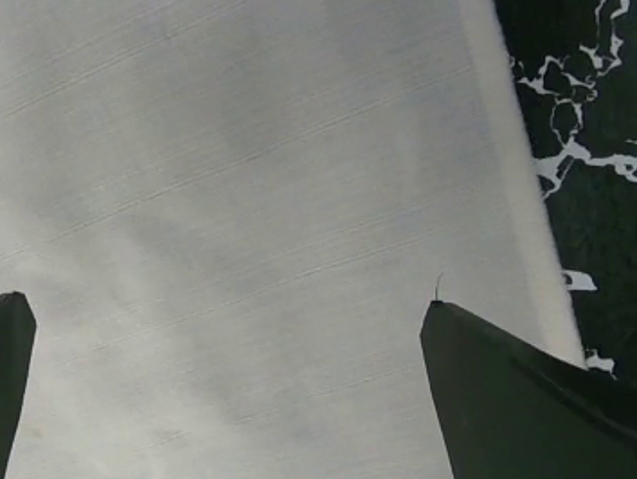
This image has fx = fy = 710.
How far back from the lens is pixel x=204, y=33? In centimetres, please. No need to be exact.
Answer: The camera is 18 cm from pixel x=204, y=33.
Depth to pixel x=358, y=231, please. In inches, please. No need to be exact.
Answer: Its depth is about 8 in.
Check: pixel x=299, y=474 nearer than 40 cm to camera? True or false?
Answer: True
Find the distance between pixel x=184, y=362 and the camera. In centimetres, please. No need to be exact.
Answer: 22 cm.
